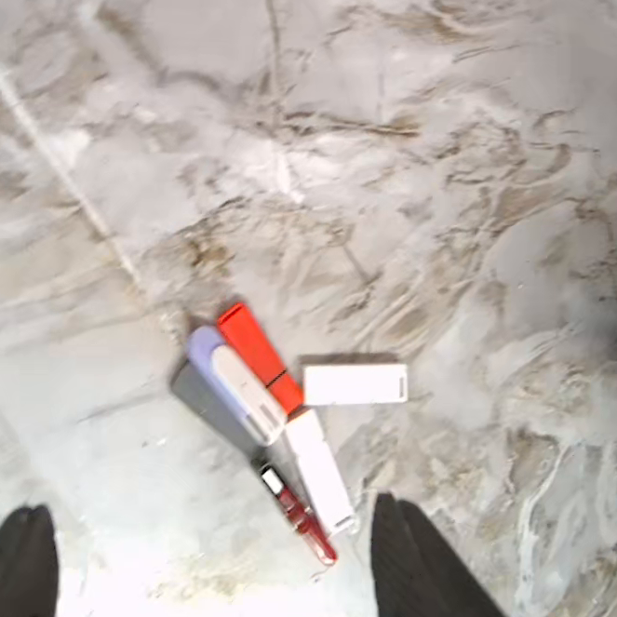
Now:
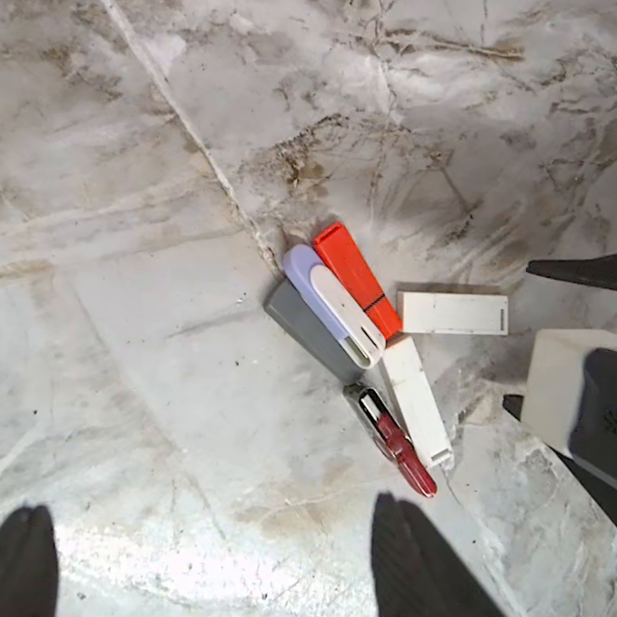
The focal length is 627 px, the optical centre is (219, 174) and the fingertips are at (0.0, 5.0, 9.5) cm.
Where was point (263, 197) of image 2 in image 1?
[168, 281]
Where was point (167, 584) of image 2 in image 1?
out of view
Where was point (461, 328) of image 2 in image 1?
[361, 397]
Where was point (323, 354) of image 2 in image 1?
[228, 430]
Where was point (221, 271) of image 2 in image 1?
[128, 355]
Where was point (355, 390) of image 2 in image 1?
[259, 464]
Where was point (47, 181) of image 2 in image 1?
out of view
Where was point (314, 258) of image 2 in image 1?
[217, 339]
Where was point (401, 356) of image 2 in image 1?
[303, 429]
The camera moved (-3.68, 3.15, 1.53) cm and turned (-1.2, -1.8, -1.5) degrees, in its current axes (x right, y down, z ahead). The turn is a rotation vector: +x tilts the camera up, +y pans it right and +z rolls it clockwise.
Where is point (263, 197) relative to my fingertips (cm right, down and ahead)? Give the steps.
Match in image 1: (168, 281)
Lens distortion: small
With the camera's turn undone = (168, 281) rotated by (1.2, 1.8, 1.5) degrees = (185, 266)
Parallax in x = 185 − 263 = -78 px
Pixels from centre = 185 − 219 = -34 px
Depth = (focal length × move right − pixels from centre × move ahead) / parallax = (627 × (-3.68) − (-34) × 1.53) / (-78) = (-2307.36 − (-52.02)) / (-78) = -2255.34 / (-78) = 28.9 cm
Right of the camera = (x − centre x) × depth / focal length = (263 − 219) × 28.9 / 627 = 2.0 cm
Down from the camera = (y − centre y) × depth / focal length = (197 − 174) × 28.9 / 627 = 1.1 cm
Offset = (right, down, depth) − fingertips = (2.0, 1.1, 28.9) − (0.0, 5.0, 9.5) = (2.0, -3.9, 19.4) cm
Between the fingers? no
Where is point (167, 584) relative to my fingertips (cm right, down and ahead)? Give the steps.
Match in image 1: out of view, so can't triangulate
Estimated depth ≈ 26.7 cm
Right of the camera ≈ -2.2 cm
Down from the camera ≈ 16.3 cm
Offset = (right, down, depth) − fingertips = (-2.2, 16.3, 26.7) − (0.0, 5.0, 9.5) = (-2.2, 11.3, 17.2) cm
Between the fingers? no
